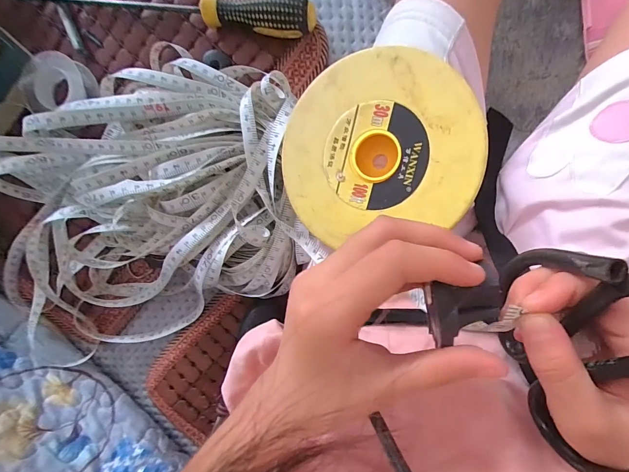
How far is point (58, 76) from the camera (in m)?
0.311
